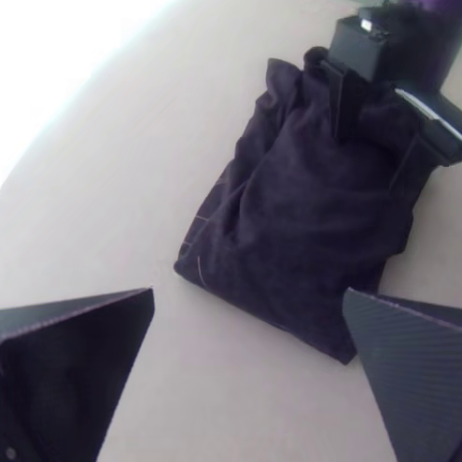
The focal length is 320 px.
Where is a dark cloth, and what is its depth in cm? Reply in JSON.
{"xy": [302, 223], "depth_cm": 26.7}
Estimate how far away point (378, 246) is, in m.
0.274
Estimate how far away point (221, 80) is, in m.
0.387
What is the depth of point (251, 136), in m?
0.334
